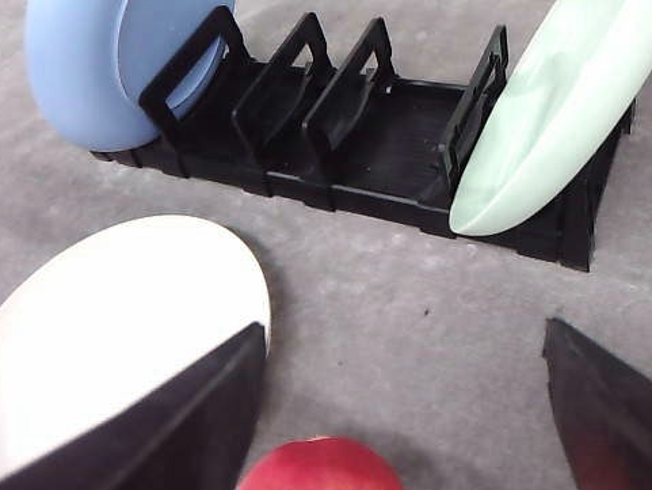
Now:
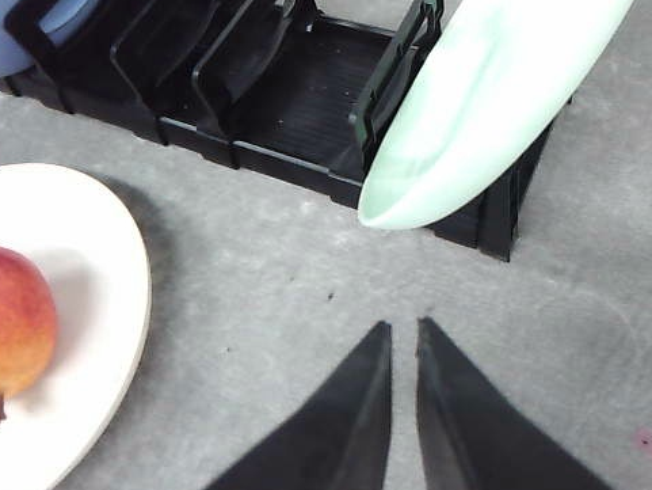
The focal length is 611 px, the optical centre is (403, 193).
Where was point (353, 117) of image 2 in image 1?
[441, 146]
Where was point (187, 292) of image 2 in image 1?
[299, 317]
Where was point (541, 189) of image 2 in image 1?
[612, 207]
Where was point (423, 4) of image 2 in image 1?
[492, 55]
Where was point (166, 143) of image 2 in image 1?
[270, 195]
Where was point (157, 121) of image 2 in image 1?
[265, 175]
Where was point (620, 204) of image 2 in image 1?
out of view
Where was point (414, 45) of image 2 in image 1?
[484, 93]
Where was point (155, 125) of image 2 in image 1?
[262, 179]
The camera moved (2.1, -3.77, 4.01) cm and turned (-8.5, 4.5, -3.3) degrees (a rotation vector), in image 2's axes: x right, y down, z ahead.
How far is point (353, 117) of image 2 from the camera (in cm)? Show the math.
In image 1: (441, 146)
Lens distortion: small
With the camera's turn undone = (441, 146) rotated by (8.5, -4.5, 3.3) degrees = (399, 54)
Disparity in y = 54 - 117 = -63 px
Pixels from centre = 54 - 193 = -139 px
Depth = (focal length * move down - pixels from centre * move ahead) / disparity = (611 * (-3.77) - (-139) * 4.01) / (-63) = (-2303.47 - (-557.39)) / (-63) = -1746.08 / (-63) = 27.7 cm
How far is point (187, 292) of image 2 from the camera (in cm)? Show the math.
In image 1: (299, 317)
Lens distortion: small
With the camera's turn undone = (299, 317) rotated by (8.5, -4.5, 3.3) degrees = (247, 218)
Disparity in y = 218 - 292 = -74 px
Pixels from centre = 218 - 193 = 25 px
Depth = (focal length * move down - pixels from centre * move ahead) / disparity = (611 * (-3.77) - 25 * 4.01) / (-74) = (-2303.47 - 100.25) / (-74) = -2403.72 / (-74) = 32.5 cm
